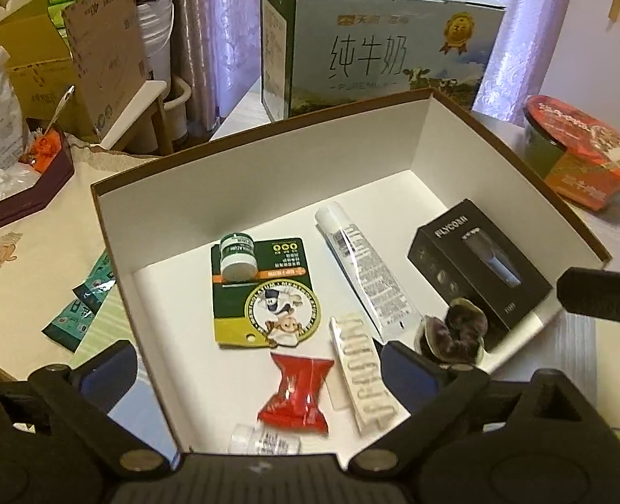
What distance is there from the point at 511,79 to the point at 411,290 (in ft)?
4.077

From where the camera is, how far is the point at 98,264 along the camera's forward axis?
0.652 m

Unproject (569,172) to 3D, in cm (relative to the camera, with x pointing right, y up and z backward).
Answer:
(34.1, 10.0, -43.3)

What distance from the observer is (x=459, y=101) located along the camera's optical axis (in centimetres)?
48.6

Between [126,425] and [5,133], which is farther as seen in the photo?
[5,133]

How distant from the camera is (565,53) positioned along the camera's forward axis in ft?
3.348

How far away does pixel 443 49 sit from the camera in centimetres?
40.5

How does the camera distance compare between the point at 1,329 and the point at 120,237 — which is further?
the point at 1,329

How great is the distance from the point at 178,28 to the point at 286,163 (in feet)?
4.281

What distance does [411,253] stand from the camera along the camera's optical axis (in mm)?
382

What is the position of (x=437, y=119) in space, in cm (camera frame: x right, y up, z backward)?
(13.8, 13.8, -39.4)

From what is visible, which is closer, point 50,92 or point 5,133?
point 5,133

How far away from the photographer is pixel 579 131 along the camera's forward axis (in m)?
0.425

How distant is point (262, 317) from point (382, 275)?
11.5 cm

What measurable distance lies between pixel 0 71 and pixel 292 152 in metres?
0.793

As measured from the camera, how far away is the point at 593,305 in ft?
0.425

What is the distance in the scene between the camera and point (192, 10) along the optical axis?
4.087ft

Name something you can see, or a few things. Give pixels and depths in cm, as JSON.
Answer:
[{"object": "red candy wrapper", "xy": [295, 394], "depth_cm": 27.4}, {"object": "brown-rimmed white cardboard box", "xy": [423, 142], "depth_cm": 42.9}]
